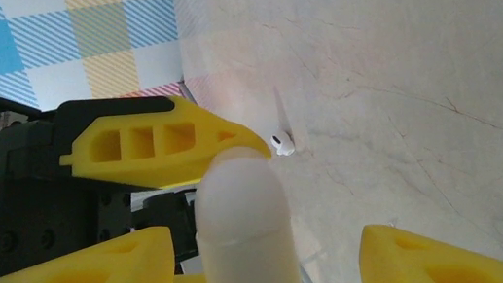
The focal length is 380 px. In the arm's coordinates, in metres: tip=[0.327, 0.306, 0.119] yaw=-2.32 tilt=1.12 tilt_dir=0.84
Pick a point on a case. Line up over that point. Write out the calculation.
Case: pixel (244, 245)
Where the gripper would land: (265, 245)
Error right in the picture ≈ 0.000 m
Error up in the picture ≈ 0.003 m
Picture right, in the arm's axes = (cos(yaw), sin(yaw)) = (cos(-2.32), sin(-2.32)) = (-0.681, -0.732)
Picture up, in the arm's axes = (-sin(yaw), cos(yaw)) = (0.732, -0.681)
Move = error right × picture right + error up × picture up = 0.000 × (-0.681, -0.732) + 0.003 × (0.732, -0.681) = (0.002, -0.002) m
Target = tip + move = (0.327, 0.306) + (0.002, -0.002) = (0.329, 0.304) m
Length of the move = √(0.002² + (-0.002)²) = 0.003 m
Lined up before moving (within 0.02 m)? 0.003 < 0.02, so yes
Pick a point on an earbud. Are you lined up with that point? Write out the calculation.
Earbud: pixel (284, 145)
Where the gripper would land: (265, 245)
Error right in the picture ≈ -0.177 m (measured in the arm's xy plane; from this camera angle, the point appears right of the landing spot)
Error up in the picture ≈ -0.107 m (measured in the arm's xy plane; from this camera angle, the point appears above the landing spot)
Picture right, in the arm's axes = (cos(yaw), sin(yaw)) = (cos(-2.32), sin(-2.32)) = (-0.681, -0.732)
Picture up, in the arm's axes = (-sin(yaw), cos(yaw)) = (0.732, -0.681)
Move = error right × picture right + error up × picture up = -0.177 × (-0.681, -0.732) + (-0.107) × (0.732, -0.681) = (0.042, 0.202) m
Target = tip + move = (0.327, 0.306) + (0.042, 0.202) = (0.369, 0.508) m
Length of the move = √(0.042² + 0.202²) = 0.206 m
Lined up (within 0.02 m)? 0.206 ≥ 0.02, so no
